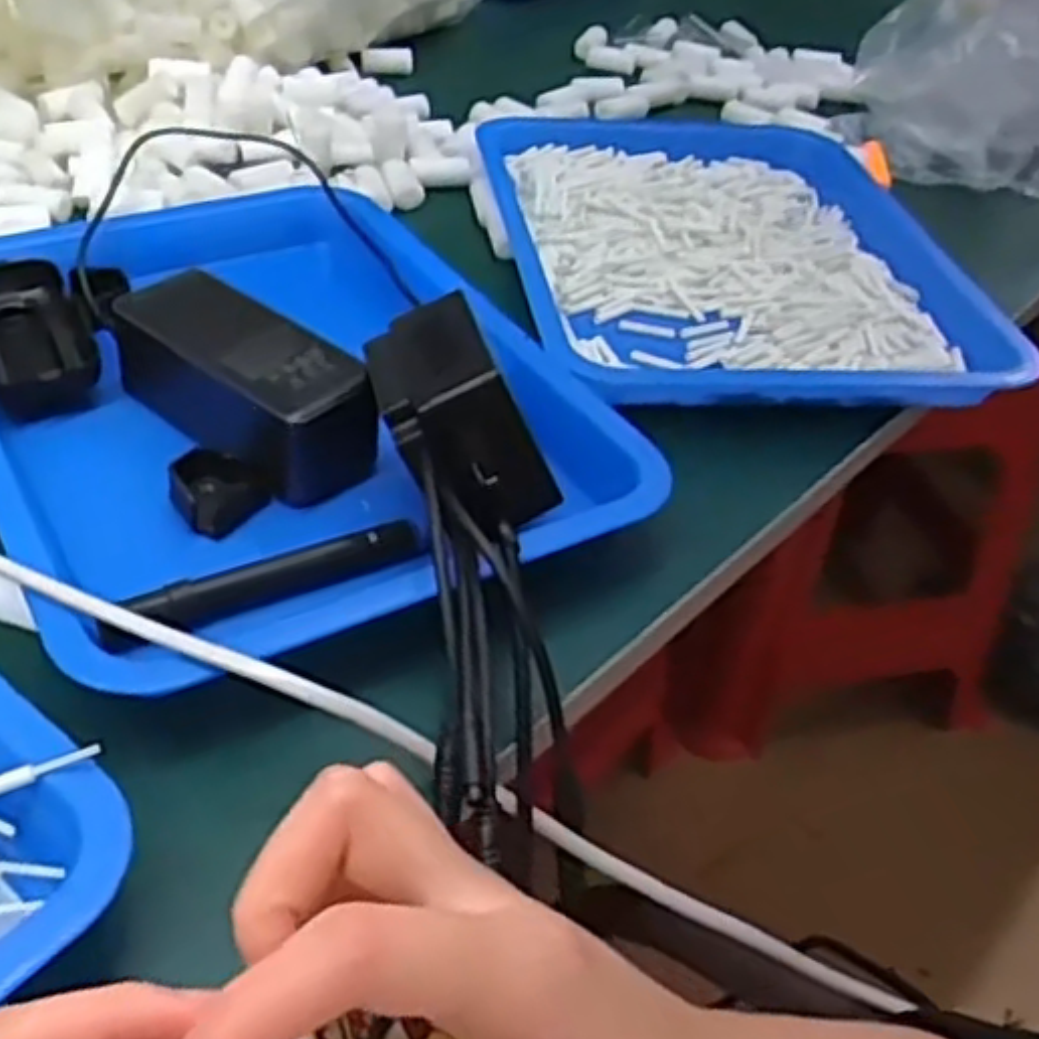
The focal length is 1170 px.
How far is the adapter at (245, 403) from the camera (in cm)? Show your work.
Endpoints: (116, 297), (373, 470)
Actual span: about 13.9 cm
Apparent span = sqrt((373 - 116)^2 + (470 - 297)^2) = 310 px
Depth = focal length * actual span / apparent span = 1170 * 13.9 / 310 = 52.5 cm
